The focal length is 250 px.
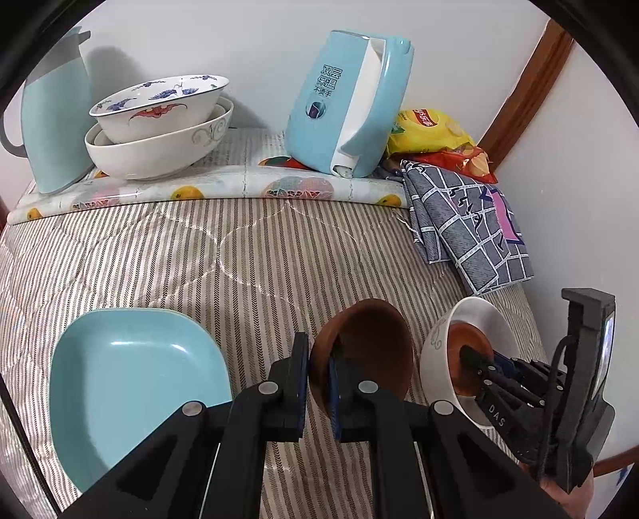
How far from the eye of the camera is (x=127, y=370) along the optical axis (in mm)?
129

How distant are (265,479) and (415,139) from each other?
46.0 centimetres

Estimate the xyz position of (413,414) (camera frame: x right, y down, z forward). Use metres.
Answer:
(0.033, 0.046, 0.068)

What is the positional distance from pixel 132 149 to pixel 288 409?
0.246 m

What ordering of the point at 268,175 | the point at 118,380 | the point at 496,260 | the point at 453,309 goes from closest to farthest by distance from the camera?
the point at 118,380
the point at 453,309
the point at 268,175
the point at 496,260

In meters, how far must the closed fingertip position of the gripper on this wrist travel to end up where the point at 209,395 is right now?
0.084

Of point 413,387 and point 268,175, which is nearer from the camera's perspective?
point 413,387

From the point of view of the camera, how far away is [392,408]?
0.066 meters

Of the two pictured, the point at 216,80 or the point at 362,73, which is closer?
the point at 362,73

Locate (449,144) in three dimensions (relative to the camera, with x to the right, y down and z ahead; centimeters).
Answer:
(22.9, -22.7, 32.8)

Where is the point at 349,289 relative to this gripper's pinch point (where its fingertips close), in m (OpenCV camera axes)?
(0.033, -0.024, 0.104)

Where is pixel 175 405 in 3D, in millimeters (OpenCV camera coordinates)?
(-97, 88, 132)

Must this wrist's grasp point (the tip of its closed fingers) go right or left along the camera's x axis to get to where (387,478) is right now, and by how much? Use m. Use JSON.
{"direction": "right", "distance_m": 0.017}

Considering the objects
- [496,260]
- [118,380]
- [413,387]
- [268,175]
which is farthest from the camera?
[496,260]

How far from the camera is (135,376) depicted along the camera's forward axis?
0.130 metres

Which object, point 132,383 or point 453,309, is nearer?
point 132,383

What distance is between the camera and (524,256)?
0.321 metres

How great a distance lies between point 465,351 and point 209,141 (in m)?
0.331

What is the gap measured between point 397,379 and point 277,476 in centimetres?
11.4

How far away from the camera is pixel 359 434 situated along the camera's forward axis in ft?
0.214

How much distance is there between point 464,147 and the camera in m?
0.325

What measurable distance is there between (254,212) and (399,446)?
245 mm

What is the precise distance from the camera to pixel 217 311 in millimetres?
188

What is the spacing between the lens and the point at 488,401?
126 mm

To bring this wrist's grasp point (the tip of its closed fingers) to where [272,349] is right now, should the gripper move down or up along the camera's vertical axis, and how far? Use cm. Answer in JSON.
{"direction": "down", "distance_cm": 2.1}

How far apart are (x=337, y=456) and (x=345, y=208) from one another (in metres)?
0.264

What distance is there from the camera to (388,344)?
0.451ft
